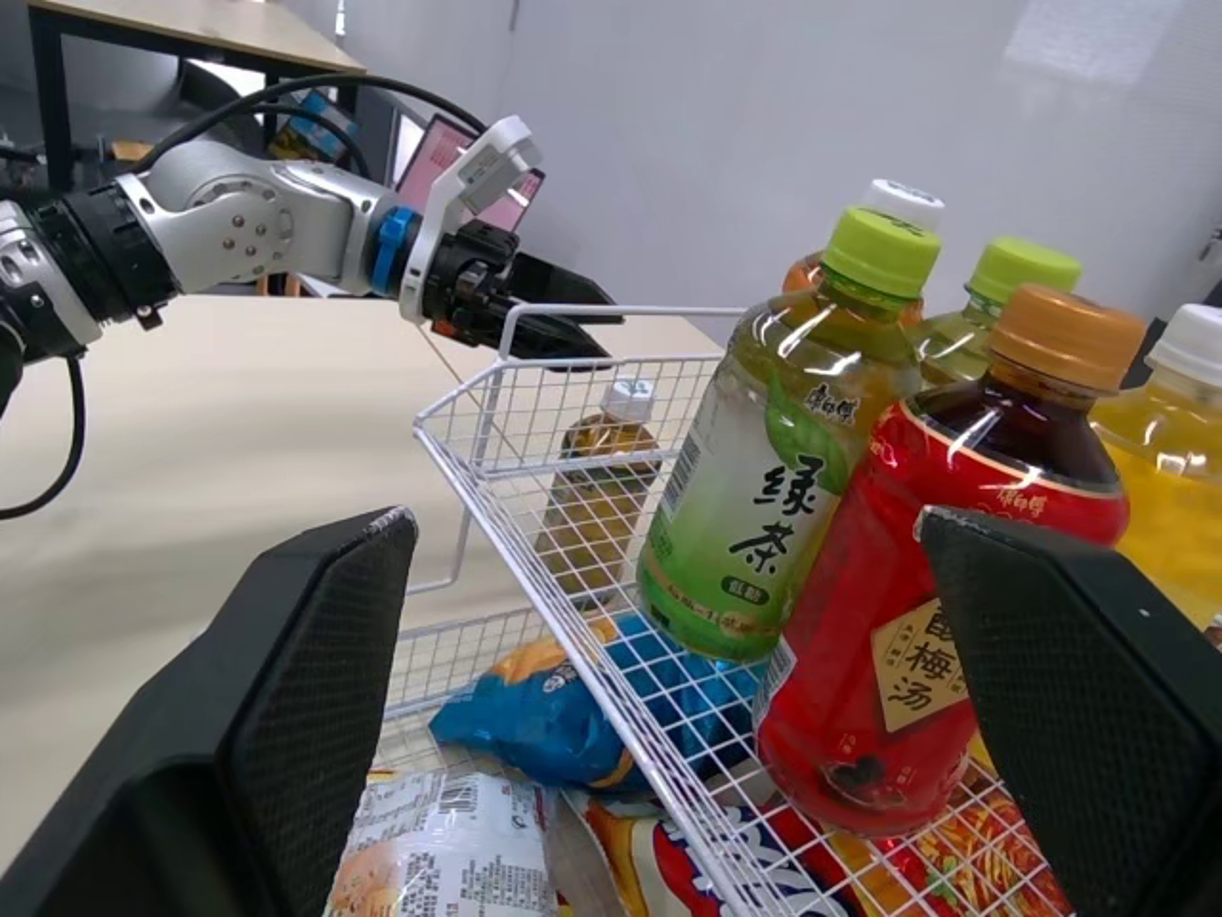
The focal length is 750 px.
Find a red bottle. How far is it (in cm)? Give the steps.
Position in the image: (863, 707)
Opposite edges: (790, 797), (1109, 310)
Size in pixels = sqrt((1109 - 790)**2 + (797 - 310)**2) = 582 px
True size ~ 15.0 cm
Depth = focal length * true size / size in pixels = 750 * 15.0 / 582 = 19.3 cm
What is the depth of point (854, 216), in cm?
20.4
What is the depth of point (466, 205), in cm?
37.3
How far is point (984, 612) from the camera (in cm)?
8.8
